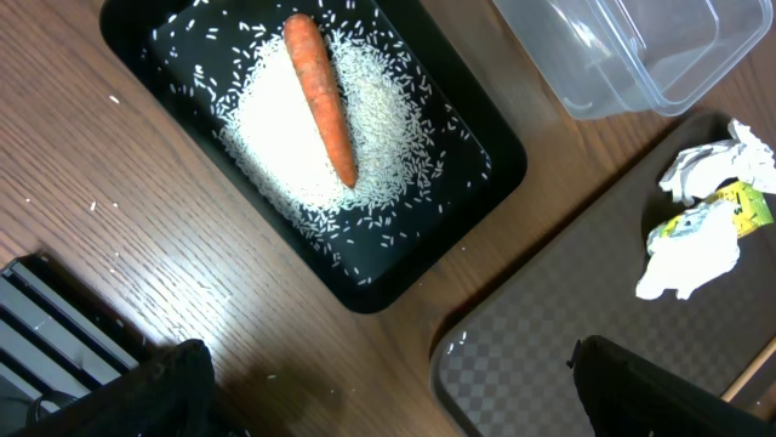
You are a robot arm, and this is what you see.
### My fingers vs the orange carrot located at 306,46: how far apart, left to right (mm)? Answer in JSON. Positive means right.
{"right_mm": -61}

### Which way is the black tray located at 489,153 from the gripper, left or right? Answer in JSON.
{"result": "right"}

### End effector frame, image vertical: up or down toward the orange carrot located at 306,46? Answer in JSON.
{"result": "up"}

